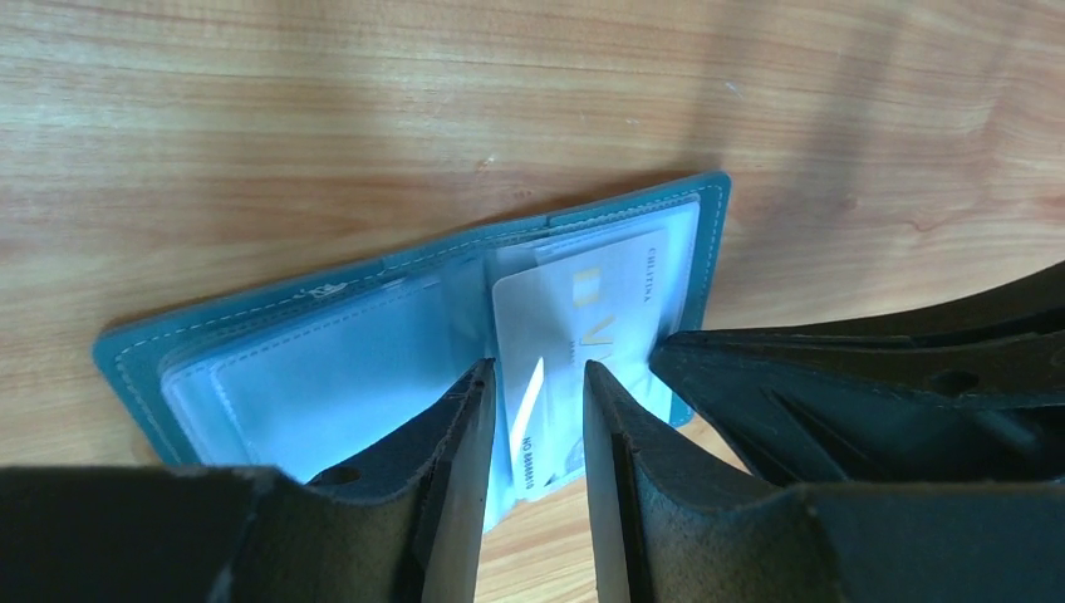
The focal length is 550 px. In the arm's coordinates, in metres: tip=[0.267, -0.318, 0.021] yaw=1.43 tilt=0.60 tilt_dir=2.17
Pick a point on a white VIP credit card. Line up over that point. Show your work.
White VIP credit card: pixel (578, 307)
Spot straight below the gripper: (533, 366)
Offset right in the image: about 0.013 m
Offset up in the image: about 0.016 m
Image right, in the arm's axes = (cos(yaw), sin(yaw)) = (cos(1.43), sin(1.43)) = (0.140, 0.990)
Image up, in the arm's axes = (-sin(yaw), cos(yaw)) = (-0.990, 0.140)
Move = offset right * image right + offset up * image up = 0.013 * (0.140, 0.990) + 0.016 * (-0.990, 0.140) = (-0.014, 0.015) m
Target = tip + move = (0.267, -0.318) + (-0.014, 0.015) = (0.253, -0.303) m
Distance to move = sqrt((-0.014)^2 + 0.015^2) = 0.021 m
Lined up to begin with (within 0.02 m)? 0.021 >= 0.02, so no
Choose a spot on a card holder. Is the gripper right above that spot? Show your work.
Card holder: pixel (271, 376)
Spot straight below the gripper: (533, 366)
Offset right in the image: about -0.064 m
Offset up in the image: about 0.015 m
Image right, in the arm's axes = (cos(yaw), sin(yaw)) = (cos(1.43), sin(1.43)) = (0.140, 0.990)
Image up, in the arm's axes = (-sin(yaw), cos(yaw)) = (-0.990, 0.140)
Move = offset right * image right + offset up * image up = -0.064 * (0.140, 0.990) + 0.015 * (-0.990, 0.140) = (-0.024, -0.061) m
Target = tip + move = (0.267, -0.318) + (-0.024, -0.061) = (0.243, -0.379) m
Distance to move = sqrt((-0.024)^2 + (-0.061)^2) = 0.066 m
Lined up (within 0.02 m)? 0.066 >= 0.02, so no
